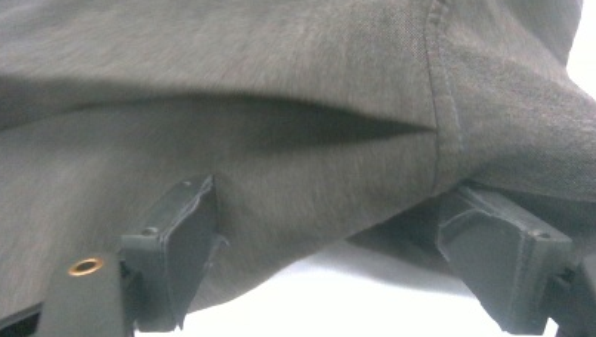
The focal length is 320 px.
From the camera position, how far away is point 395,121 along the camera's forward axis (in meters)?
0.088

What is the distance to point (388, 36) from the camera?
9.4cm

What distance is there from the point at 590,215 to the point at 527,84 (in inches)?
1.51

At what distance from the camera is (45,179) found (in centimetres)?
12.2

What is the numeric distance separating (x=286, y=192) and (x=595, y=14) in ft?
0.789

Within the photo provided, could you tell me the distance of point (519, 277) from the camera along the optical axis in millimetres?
67

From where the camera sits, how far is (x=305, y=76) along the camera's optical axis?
9.2cm

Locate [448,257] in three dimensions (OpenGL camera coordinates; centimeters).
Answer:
(4.2, -2.5, -9.0)

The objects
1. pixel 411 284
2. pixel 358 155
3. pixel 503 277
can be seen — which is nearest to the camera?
pixel 503 277

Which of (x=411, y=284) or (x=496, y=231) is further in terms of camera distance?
(x=411, y=284)

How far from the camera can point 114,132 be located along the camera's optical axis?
120 millimetres

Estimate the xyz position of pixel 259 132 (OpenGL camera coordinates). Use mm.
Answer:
(-12, 11, -101)

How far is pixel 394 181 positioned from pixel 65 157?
0.400ft

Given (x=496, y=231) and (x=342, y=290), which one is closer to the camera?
(x=496, y=231)

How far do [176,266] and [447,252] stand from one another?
7.2 cm

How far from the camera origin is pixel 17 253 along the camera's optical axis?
4.29 inches

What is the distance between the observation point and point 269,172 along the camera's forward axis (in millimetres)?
97

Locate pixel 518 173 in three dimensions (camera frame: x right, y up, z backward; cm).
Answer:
(5.8, -0.1, -8.4)

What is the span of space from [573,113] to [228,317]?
0.495 ft

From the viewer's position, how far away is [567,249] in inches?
2.50

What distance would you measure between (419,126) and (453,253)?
0.119 feet

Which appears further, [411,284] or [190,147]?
[411,284]

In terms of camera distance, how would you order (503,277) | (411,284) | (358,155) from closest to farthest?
(503,277)
(358,155)
(411,284)
